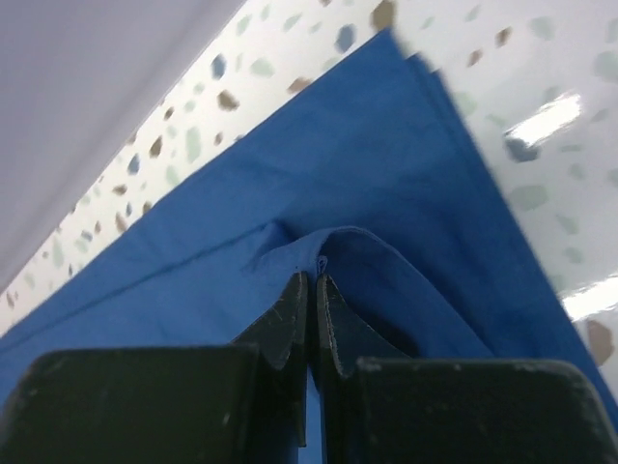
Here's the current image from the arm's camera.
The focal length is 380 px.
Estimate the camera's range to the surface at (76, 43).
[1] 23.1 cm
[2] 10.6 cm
[1] 23.1 cm
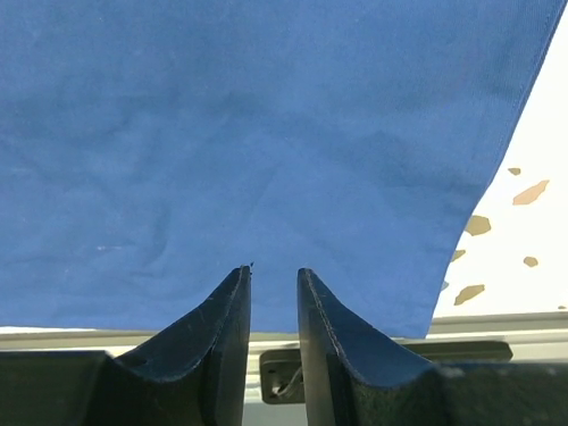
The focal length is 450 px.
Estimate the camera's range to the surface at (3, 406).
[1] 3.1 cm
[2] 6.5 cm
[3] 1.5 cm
[1] 3.1 cm
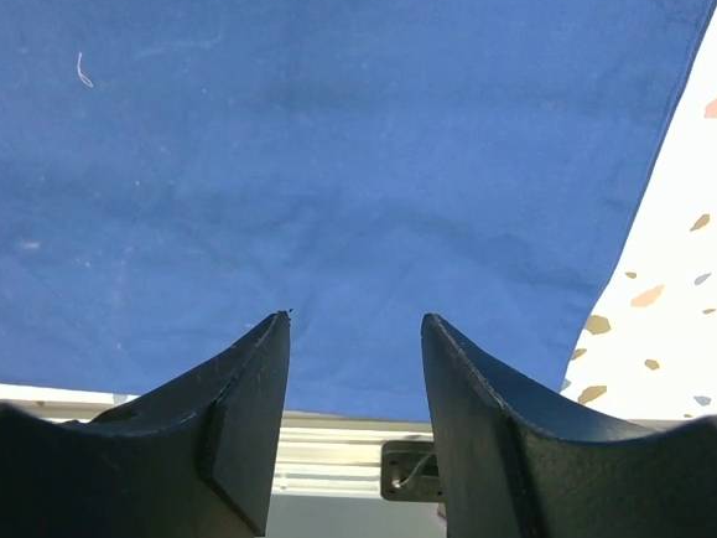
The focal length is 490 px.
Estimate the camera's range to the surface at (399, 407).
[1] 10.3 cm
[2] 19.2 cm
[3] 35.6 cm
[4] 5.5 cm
[3] 35.6 cm
